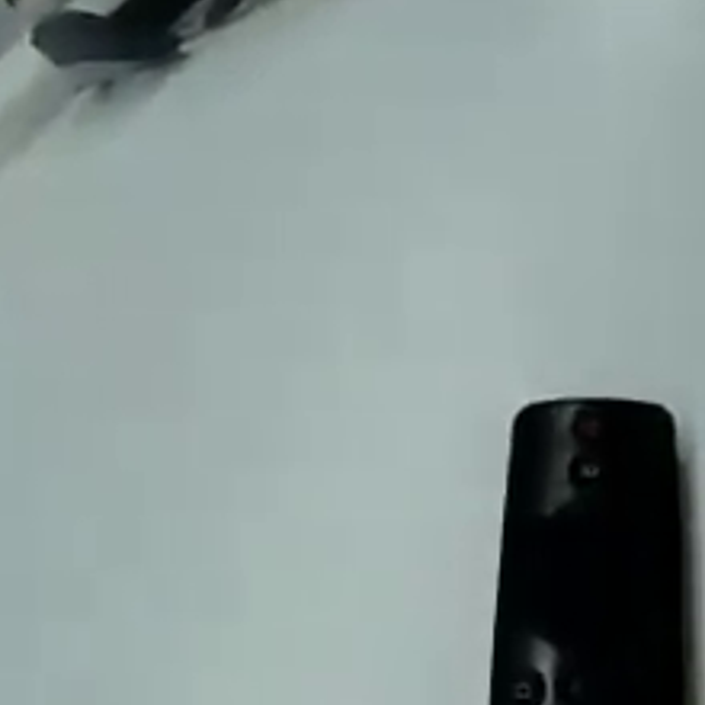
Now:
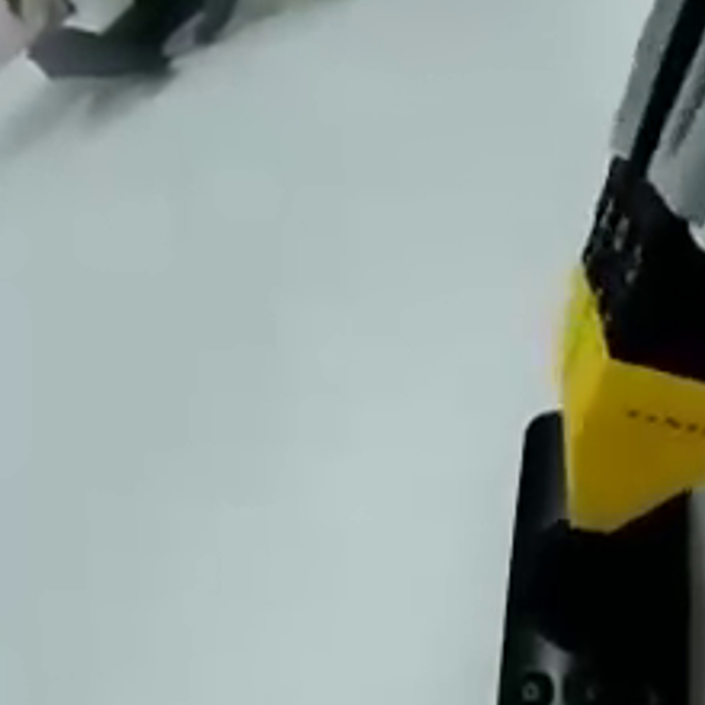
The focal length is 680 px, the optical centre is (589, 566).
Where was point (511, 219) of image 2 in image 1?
[575, 209]
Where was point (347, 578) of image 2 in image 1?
[444, 589]
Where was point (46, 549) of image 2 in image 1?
[94, 564]
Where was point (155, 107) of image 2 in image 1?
[162, 95]
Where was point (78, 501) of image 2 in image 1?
[127, 511]
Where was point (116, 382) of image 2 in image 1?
[159, 382]
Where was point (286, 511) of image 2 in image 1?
[369, 518]
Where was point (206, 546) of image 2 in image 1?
[281, 557]
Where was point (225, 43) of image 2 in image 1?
[236, 25]
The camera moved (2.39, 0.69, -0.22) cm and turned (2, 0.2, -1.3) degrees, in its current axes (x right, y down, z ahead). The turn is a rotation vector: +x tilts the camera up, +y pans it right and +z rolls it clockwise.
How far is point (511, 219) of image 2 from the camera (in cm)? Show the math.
Match in image 1: (575, 209)
Lens distortion: too large to triangulate
Depth: about 20.8 cm
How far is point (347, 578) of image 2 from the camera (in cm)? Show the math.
Match in image 1: (444, 589)
Lens distortion: too large to triangulate
Depth: about 15.6 cm
